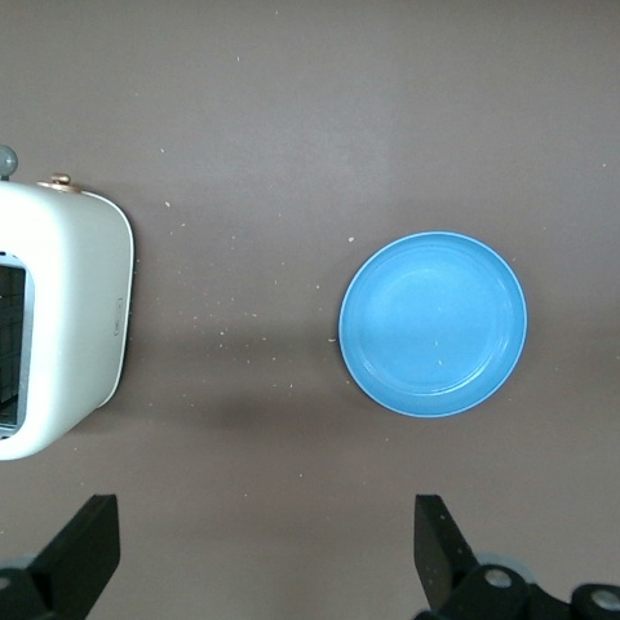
Comparing the toaster at (x=44, y=251) and the blue plate at (x=434, y=317), the smaller distance from the camera belongs to the toaster.
The physical width of the blue plate at (x=434, y=317) comes out to 19.7 cm.
